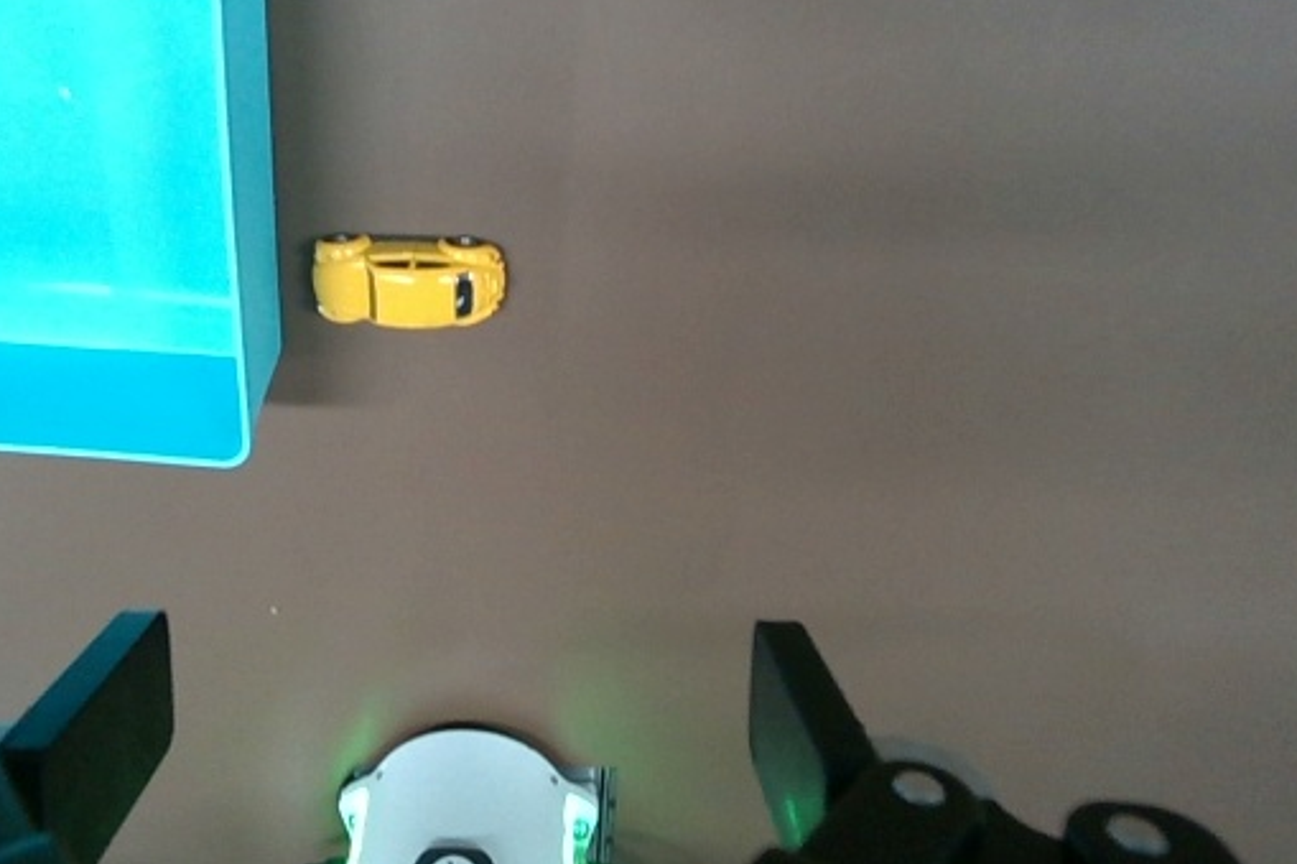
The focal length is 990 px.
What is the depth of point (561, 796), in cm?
70.1
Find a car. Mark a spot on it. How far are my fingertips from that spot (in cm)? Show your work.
Where the fingertips would meet: pixel (463, 677), depth ~ 16.4 cm
Car: pixel (411, 281), depth ~ 52.4 cm
Ahead = object depth - fingertip depth = 52.4 - 16.4 = 36.0 cm
Right of the fingertips ~ -5.0 cm
Down from the fingertips ~ -7.4 cm
Straight-line distance = sqrt(ahead**2 + right**2 + down**2) = sqrt(36.0**2 + (-5.0)**2 + (-7.4)**2) = 37.1 cm
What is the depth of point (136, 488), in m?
0.622
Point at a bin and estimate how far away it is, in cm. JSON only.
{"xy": [243, 141], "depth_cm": 44.1}
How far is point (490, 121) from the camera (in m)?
0.519
